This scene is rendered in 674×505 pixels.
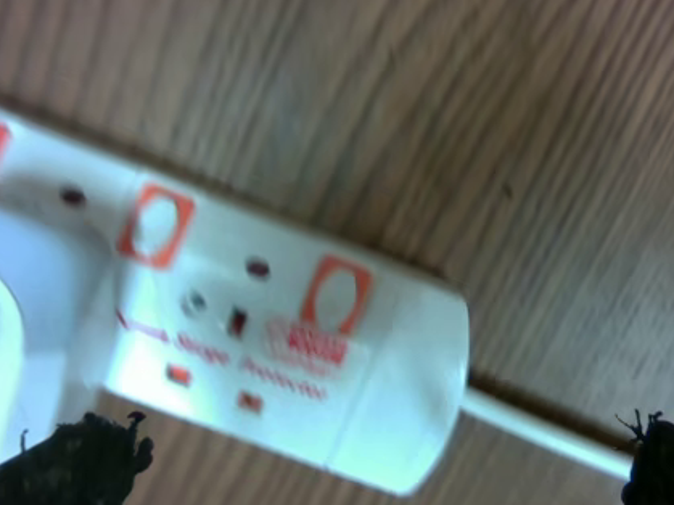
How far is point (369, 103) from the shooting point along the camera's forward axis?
0.16 metres

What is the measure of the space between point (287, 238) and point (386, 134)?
0.153 feet

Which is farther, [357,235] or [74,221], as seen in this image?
[357,235]

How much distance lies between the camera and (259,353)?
15.5 centimetres

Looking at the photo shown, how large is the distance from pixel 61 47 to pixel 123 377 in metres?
0.10

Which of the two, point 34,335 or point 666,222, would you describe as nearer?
point 34,335

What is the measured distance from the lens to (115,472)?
93 mm

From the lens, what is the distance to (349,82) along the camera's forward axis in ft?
0.54

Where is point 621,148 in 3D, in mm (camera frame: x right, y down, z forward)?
(91, -33, 159)

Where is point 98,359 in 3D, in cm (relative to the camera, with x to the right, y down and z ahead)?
(-6.5, 2.9, 14.9)

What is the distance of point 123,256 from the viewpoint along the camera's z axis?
152 millimetres

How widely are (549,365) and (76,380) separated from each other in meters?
0.14

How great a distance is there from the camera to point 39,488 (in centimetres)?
7.4

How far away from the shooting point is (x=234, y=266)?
152mm

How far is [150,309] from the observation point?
0.15m

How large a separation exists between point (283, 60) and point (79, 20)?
0.06 metres

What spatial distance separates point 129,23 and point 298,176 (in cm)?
6.8

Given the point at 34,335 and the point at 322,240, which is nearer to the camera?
the point at 34,335

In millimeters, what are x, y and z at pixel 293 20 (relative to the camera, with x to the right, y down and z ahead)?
(-13, -71, 160)

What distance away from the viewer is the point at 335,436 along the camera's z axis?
0.16 m

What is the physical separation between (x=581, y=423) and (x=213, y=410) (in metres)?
0.13
